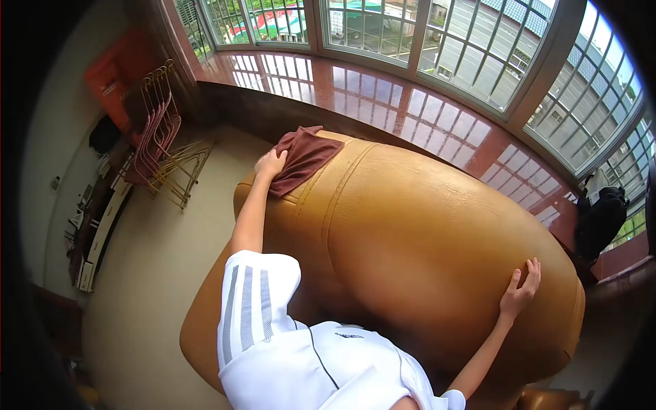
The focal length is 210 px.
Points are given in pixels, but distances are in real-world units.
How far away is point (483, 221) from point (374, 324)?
1.118 feet

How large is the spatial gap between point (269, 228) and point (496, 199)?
49.9 centimetres

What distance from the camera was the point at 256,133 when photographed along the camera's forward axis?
1.57 m

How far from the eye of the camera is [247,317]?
15.3 cm

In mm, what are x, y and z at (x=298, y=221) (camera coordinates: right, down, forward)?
(-87, 28, 426)

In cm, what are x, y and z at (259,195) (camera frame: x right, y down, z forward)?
(-15.6, -2.2, 38.1)

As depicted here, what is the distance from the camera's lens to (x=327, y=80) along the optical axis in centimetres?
147.3

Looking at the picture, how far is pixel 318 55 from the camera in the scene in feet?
4.03

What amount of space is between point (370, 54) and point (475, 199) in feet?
3.93

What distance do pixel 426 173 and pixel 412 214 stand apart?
4.00 inches

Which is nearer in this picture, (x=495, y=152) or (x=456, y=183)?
(x=456, y=183)

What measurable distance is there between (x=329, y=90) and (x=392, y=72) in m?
0.67

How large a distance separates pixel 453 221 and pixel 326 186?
0.26 metres

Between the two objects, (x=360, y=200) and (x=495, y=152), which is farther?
(x=495, y=152)

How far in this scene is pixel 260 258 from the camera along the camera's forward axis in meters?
0.26

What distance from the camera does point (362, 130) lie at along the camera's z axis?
970 millimetres

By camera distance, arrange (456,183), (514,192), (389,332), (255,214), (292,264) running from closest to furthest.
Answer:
(292,264) → (255,214) → (456,183) → (389,332) → (514,192)

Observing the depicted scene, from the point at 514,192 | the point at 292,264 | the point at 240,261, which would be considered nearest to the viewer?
the point at 240,261

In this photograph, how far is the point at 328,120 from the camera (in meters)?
1.05

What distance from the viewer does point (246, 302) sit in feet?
0.57

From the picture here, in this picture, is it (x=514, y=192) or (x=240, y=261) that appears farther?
(x=514, y=192)

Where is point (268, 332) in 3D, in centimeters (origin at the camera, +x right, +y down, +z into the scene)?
(-6.1, 10.5, 14.7)

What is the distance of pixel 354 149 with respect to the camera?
1.557ft
